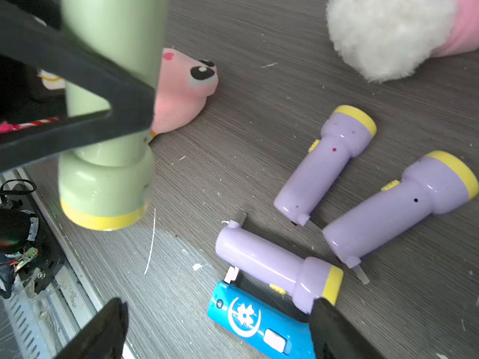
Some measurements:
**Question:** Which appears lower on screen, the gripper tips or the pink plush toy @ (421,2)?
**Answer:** The gripper tips

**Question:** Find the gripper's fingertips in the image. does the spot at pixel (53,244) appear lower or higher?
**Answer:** Higher

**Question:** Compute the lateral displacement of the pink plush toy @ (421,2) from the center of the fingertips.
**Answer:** Right: 15.9 centimeters

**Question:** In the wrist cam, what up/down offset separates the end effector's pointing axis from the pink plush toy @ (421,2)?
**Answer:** Up: 11.1 centimeters

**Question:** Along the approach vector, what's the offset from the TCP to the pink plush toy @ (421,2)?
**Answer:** 17.4 centimeters

